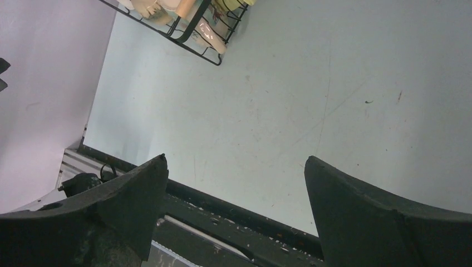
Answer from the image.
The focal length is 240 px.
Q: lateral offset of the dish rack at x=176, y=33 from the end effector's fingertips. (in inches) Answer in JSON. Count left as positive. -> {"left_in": 4.0}
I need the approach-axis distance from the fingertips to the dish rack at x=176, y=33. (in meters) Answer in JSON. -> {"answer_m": 0.302}
